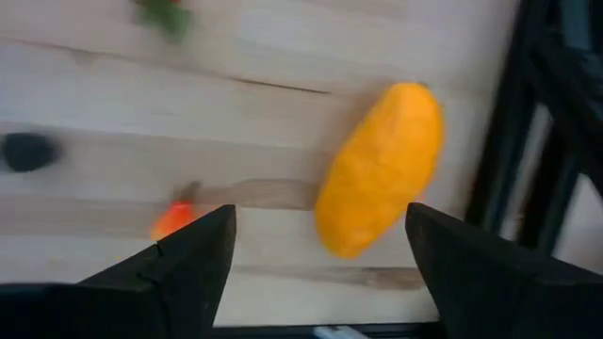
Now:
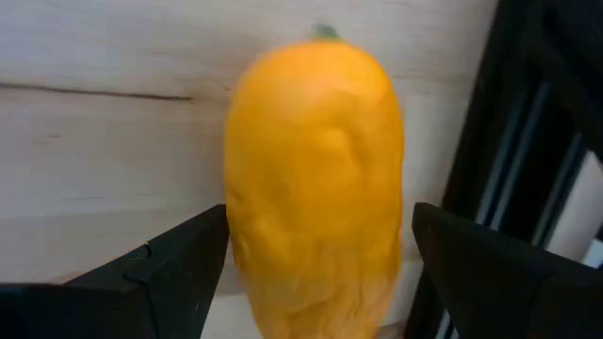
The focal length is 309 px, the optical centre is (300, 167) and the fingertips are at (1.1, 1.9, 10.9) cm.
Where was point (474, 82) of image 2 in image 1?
[493, 94]
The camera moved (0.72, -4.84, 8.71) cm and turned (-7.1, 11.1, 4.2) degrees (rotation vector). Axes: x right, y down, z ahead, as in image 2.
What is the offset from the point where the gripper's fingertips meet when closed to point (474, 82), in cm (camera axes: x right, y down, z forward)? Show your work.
In image 1: (493, 94)
Lens distortion: small
Corrected for the turn = (493, 94) rotated by (7.1, -11.1, -4.2) degrees = (417, 50)
Parallax in x = 417 - 474 = -57 px
Pixels from centre = 417 - 300 = 117 px
Depth = (focal length · move right - pixels from centre · move ahead) / parallax = (309 · 0.72 - 117 · 8.71) / (-57) = (222.48 - 1019.07) / (-57) = -796.59 / (-57) = 14.0 cm
Right of the camera = (x - centre x) · depth / focal length = (474 - 300) · 14.0 / 309 = 7.9 cm
Down from the camera = (y - centre y) · depth / focal length = (82 - 167) · 14.0 / 309 = -3.9 cm
From the fingertips = (right, down, depth) - fingertips = (7.9, -3.9, 14.0) - (1.1, 1.9, 10.9) = (6.8, -5.8, 3.1) cm
Would closing now pinch that exact spot? no
